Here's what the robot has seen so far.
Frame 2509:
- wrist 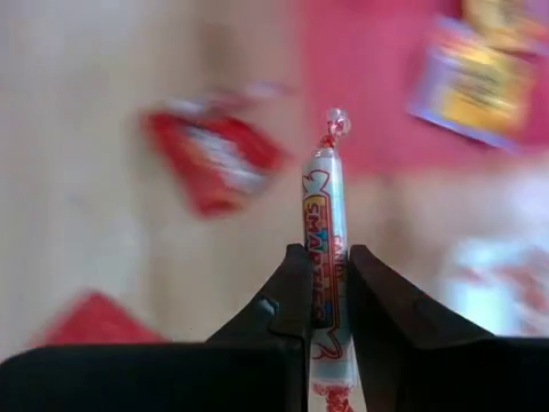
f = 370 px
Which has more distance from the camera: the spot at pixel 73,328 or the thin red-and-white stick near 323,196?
The spot at pixel 73,328.
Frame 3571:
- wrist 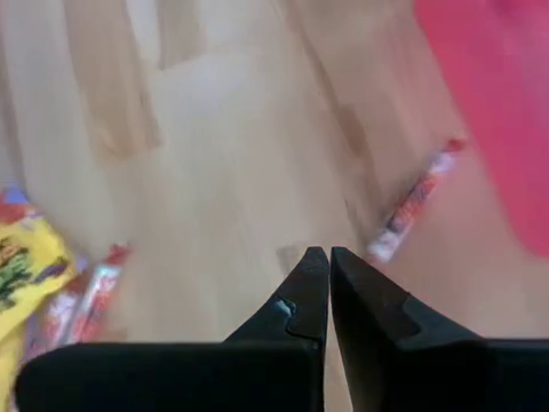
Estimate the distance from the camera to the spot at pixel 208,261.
20 cm.
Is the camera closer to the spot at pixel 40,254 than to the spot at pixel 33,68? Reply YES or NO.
YES.
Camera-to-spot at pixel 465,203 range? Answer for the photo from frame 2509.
28 cm.
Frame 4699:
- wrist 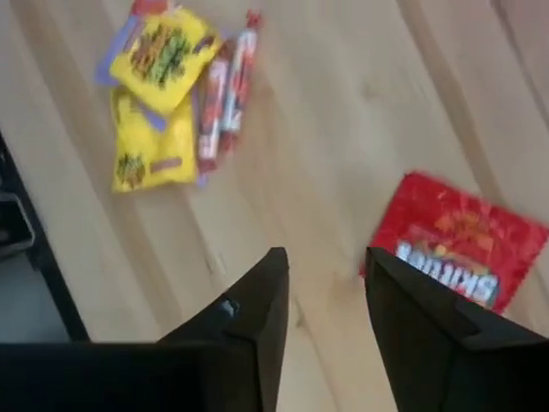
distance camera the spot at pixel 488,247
20 cm.
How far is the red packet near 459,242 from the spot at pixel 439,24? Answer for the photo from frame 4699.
12 cm.
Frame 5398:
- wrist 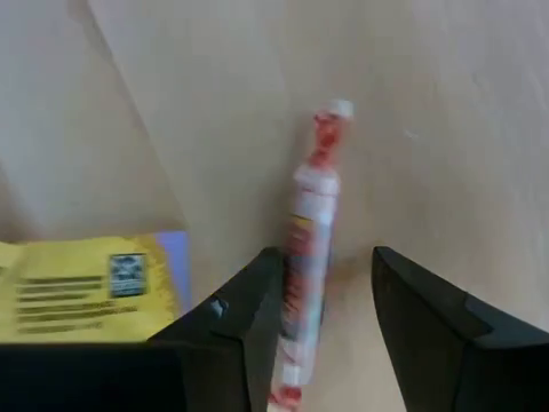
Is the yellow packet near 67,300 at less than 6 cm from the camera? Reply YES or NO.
NO.
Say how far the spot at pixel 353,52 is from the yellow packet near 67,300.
10 cm.
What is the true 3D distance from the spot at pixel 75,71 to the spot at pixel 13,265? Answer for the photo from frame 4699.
17 cm.
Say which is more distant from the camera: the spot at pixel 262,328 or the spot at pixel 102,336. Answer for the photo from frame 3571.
The spot at pixel 102,336.
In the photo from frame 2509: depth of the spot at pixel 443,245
27 cm.
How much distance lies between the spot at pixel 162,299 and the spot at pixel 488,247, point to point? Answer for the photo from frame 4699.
23 cm.
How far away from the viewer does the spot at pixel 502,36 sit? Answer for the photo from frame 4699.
19 cm.
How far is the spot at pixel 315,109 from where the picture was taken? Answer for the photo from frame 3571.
21 cm.
